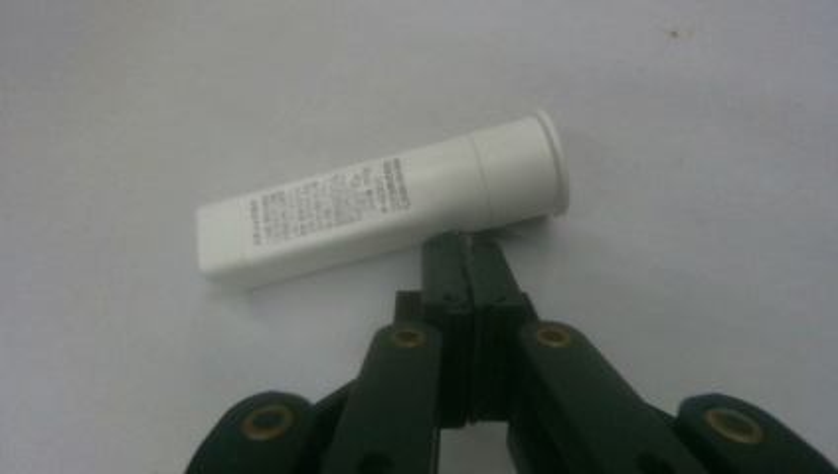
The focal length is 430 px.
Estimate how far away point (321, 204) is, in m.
0.103
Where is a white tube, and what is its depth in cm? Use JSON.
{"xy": [479, 182], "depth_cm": 10.0}
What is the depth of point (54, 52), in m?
0.158
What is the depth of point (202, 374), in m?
0.117
